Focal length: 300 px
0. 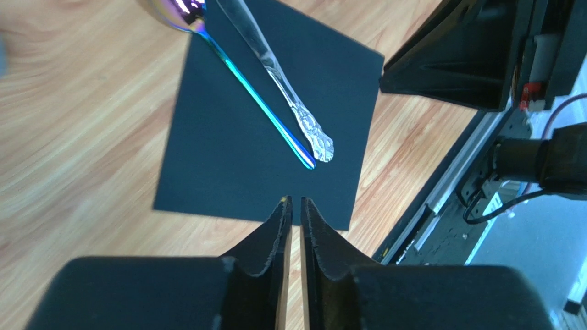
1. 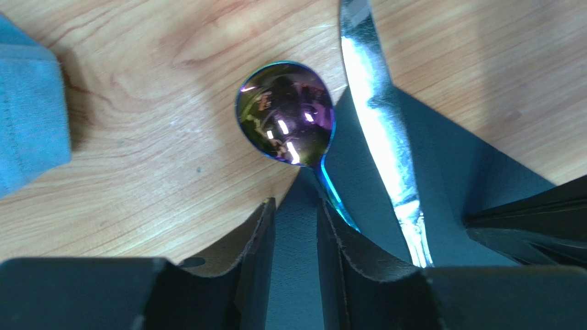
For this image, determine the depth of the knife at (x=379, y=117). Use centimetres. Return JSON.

{"answer_cm": 14.4}

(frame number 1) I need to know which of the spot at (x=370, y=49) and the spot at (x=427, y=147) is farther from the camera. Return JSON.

{"answer": "spot at (x=427, y=147)"}

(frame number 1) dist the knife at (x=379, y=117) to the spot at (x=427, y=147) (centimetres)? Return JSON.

{"answer_cm": 3.3}

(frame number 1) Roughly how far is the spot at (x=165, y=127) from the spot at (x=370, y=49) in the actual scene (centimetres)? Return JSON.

{"answer_cm": 9.6}

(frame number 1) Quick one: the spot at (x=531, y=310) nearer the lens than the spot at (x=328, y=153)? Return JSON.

{"answer": true}

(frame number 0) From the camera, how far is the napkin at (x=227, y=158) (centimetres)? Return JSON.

{"answer_cm": 25.7}

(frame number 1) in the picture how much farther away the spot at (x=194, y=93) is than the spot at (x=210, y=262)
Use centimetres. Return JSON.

{"answer_cm": 5.7}

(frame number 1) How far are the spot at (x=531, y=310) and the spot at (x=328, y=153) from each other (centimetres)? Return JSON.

{"answer_cm": 11.9}

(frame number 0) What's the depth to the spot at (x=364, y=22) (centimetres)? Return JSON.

{"answer_cm": 31.4}

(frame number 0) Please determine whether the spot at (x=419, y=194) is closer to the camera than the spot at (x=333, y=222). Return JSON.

{"answer": false}

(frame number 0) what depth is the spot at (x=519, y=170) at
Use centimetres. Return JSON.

{"answer_cm": 40.8}

